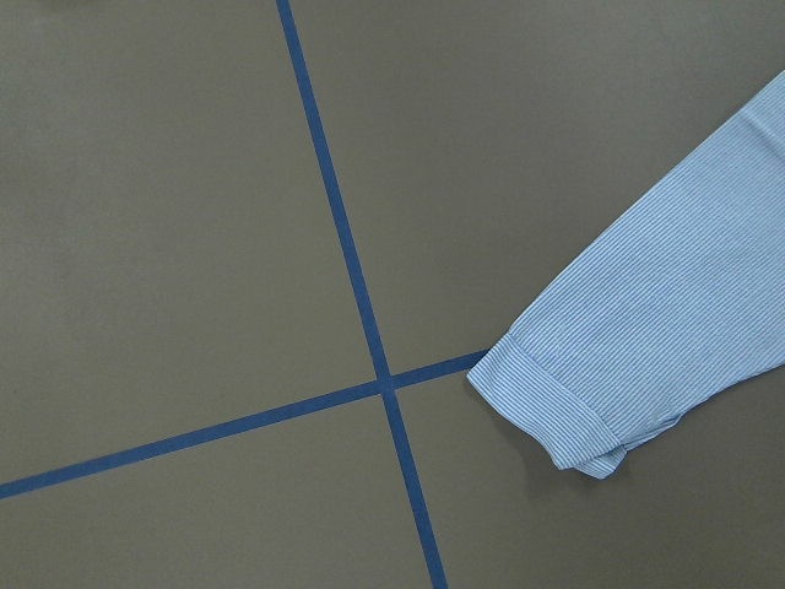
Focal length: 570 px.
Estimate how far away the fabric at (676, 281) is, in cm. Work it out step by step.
Actual size ~ 14.4 cm
Endpoints: (619, 218), (760, 372)
Apparent size = sqrt((760 - 619)**2 + (372 - 218)**2) = 209 px
Distance = focal length * actual size / apparent size = 570 * 14.4 / 209 = 39.3 cm
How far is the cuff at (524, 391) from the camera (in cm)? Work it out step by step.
Actual size ~ 9.6 cm
Endpoints: (486, 355), (594, 457)
Apparent size = sqrt((594 - 486)**2 + (457 - 355)**2) = 149 px
Distance = focal length * actual size / apparent size = 570 * 9.6 / 149 = 36.7 cm
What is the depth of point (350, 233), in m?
0.427
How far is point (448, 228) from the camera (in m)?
0.424
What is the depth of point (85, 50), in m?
0.462
